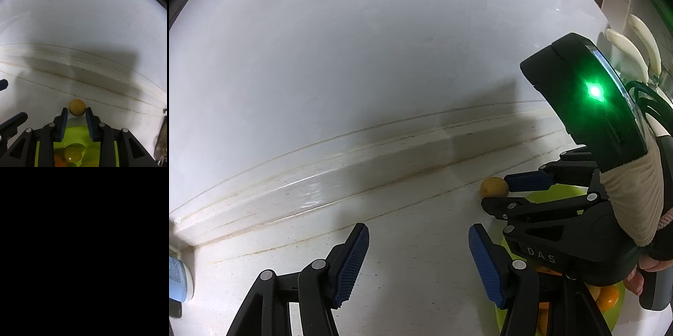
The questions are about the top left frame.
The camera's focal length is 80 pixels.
how wide would u say the small round yellow-brown fruit at (77, 107) is
~0.026 m.
Seen from the camera, which is farther off, the glossy yellow fruit at (72, 154) or the white table at (44, 100)?
The white table.
Guess how far the small round yellow-brown fruit at (77, 107) is from the lens.
~0.108 m.
please estimate depth for the lime-green bowl at (75, 132)
~0.101 m.
